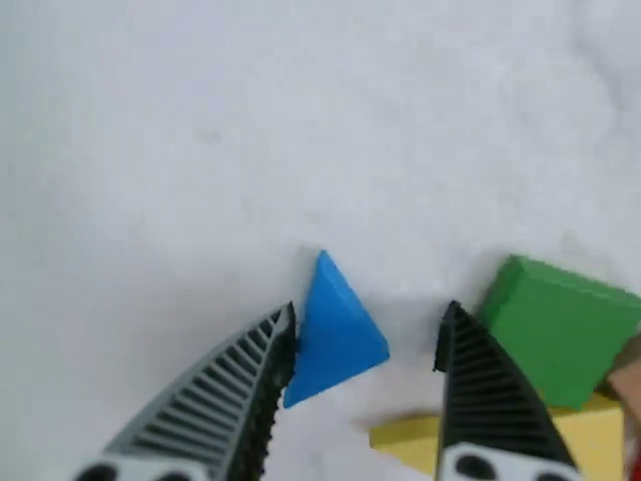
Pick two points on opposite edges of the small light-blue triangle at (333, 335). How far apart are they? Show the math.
Real size ≈ 2.3 cm
Endpoints: (300, 328), (388, 347)
Size in the image = √((388 − 300)² + (347 − 328)²) = 90 px
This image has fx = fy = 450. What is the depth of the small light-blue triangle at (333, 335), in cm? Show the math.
Distance = focal length × real size / size in the image = 450 × 2.3 / 90 = 11.5 cm
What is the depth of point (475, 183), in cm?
10.8
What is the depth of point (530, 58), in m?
0.097
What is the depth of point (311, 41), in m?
0.098
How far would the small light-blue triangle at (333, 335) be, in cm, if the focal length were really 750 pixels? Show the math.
Distance = focal length × real size / size in the image = 750 × 2.3 / 90 = 19.2 cm
